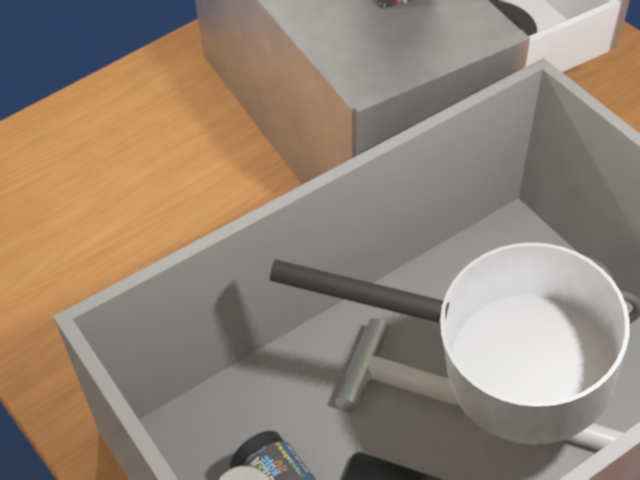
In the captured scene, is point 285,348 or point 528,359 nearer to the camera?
point 528,359

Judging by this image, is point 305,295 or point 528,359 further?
point 305,295

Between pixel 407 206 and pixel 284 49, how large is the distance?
23.0cm

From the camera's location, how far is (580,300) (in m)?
1.041

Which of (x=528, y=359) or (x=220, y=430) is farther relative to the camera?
(x=220, y=430)

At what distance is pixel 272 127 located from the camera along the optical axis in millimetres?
1353

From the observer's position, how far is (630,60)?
147.5 centimetres

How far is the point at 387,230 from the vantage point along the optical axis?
117.7cm

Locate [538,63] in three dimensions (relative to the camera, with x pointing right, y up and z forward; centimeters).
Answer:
(24.2, 19.6, 115.1)

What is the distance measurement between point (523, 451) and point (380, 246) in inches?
10.91

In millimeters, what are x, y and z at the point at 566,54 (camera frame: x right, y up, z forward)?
(298, 224, 1256)

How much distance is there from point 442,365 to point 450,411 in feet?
0.192

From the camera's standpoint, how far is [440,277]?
48.79 inches

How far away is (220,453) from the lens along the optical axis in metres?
1.101

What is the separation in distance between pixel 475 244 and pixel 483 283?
23.8cm

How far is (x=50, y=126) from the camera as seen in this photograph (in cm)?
142.1

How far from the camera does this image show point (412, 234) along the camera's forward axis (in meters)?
1.216

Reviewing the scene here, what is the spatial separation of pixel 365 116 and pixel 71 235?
431 millimetres

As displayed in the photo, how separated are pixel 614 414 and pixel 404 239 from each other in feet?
0.996

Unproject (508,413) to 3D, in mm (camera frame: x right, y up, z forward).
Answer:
(170, -157, 939)

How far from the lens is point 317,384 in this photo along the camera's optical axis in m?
1.151
